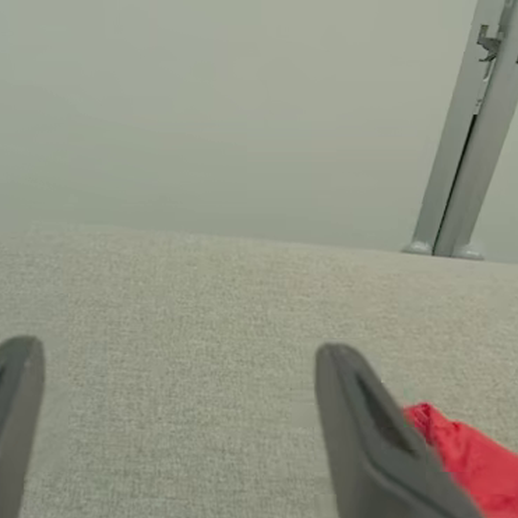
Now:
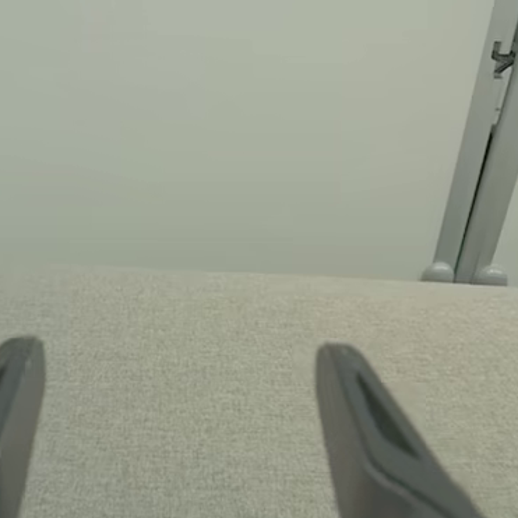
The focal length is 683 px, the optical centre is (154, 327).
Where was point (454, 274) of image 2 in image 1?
[432, 250]
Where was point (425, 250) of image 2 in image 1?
[404, 227]
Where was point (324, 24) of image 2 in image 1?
out of view
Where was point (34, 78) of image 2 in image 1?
[26, 40]
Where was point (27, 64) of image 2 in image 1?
[20, 25]
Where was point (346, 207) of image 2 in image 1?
[330, 183]
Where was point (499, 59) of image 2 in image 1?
[484, 44]
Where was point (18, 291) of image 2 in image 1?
[4, 241]
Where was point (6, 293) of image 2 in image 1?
out of view
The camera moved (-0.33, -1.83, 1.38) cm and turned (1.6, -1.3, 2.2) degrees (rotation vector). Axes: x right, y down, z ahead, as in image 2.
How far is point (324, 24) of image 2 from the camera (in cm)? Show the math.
Match in image 1: out of view, so can't triangulate
Depth by eye ≈ 74.0 cm
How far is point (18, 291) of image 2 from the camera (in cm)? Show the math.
Match in image 1: (4, 241)
Lens distortion: small
Without the rotation = (4, 241) rotated by (-1.6, 1.3, -2.2) degrees = (18, 266)
Shift in y = 266 - 291 = -25 px
Pixels from centre = 266 - 327 = -61 px
Depth = (focal length * move down - pixels from centre * move ahead) / shift = (683 * (-1.83) - (-61) * 1.38) / (-25) = (-1249.89 - (-84.18)) / (-25) = -1165.71 / (-25) = 46.6 cm
